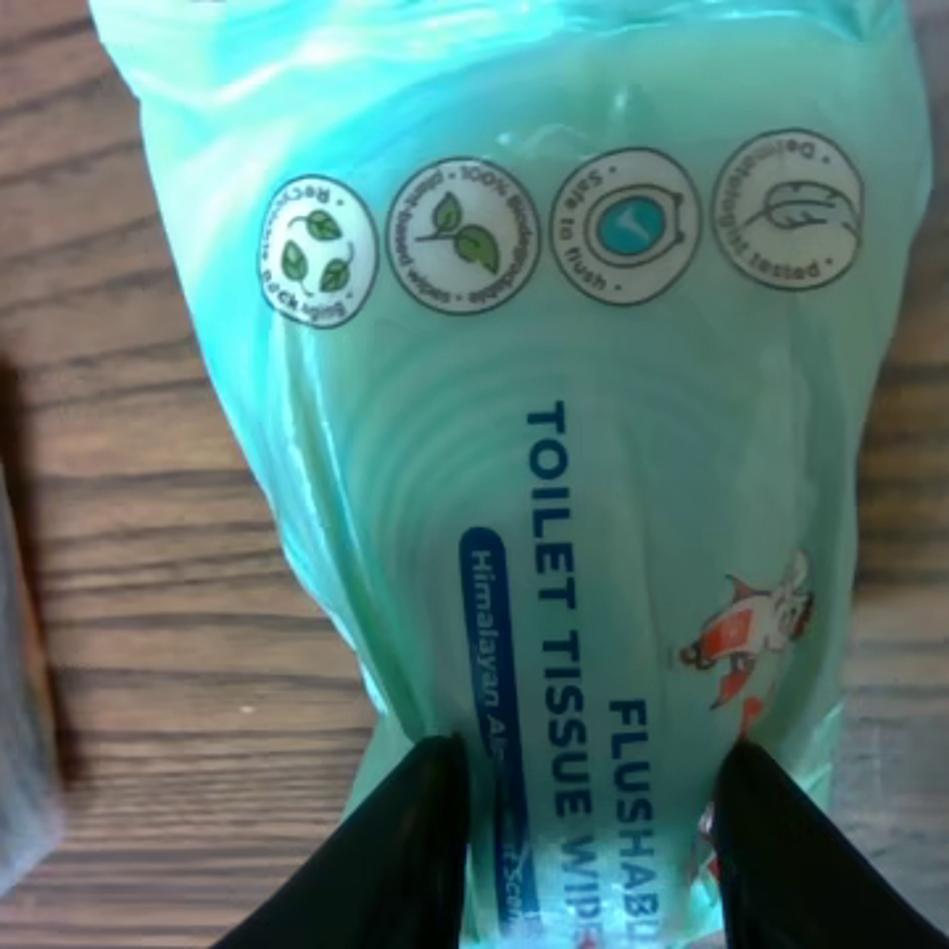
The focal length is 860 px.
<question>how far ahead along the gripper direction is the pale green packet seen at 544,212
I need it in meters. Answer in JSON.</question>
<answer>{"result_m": 0.013}</answer>
